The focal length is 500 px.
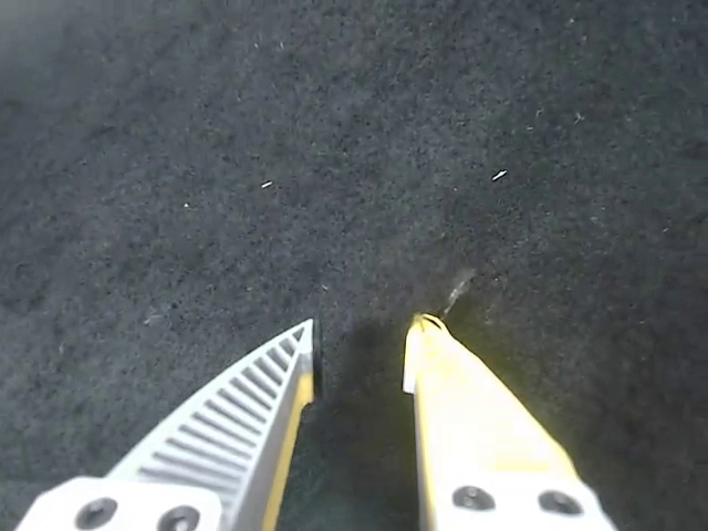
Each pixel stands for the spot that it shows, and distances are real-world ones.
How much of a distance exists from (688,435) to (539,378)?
4.2 cm

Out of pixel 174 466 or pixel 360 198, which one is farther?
pixel 360 198

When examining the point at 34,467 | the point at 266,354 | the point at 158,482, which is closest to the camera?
the point at 158,482

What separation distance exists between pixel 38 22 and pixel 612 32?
17.9cm

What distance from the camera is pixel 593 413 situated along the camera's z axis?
136mm

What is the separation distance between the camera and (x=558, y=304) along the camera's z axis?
0.462 ft

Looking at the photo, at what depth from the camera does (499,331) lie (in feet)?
0.46

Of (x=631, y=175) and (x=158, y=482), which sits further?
(x=631, y=175)

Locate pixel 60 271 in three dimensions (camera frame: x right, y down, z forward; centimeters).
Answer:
(-8.2, 0.4, 14.7)

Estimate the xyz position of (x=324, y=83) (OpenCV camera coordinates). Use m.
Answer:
(-0.005, -0.053, 0.154)

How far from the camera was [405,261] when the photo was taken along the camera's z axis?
0.471ft

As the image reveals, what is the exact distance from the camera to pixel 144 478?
0.08m

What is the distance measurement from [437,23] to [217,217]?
0.294ft

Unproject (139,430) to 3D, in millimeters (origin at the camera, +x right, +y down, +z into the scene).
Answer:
(-55, 47, 138)

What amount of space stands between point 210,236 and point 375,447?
0.247 feet

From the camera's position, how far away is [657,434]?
0.13m

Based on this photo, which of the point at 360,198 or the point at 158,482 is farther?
the point at 360,198

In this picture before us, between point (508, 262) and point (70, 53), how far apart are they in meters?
0.15

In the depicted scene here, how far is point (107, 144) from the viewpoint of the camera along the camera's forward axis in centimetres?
15.2

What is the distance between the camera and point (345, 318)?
5.57 inches

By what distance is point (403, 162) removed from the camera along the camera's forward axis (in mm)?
149

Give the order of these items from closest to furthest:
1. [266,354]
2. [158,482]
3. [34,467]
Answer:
1. [158,482]
2. [266,354]
3. [34,467]
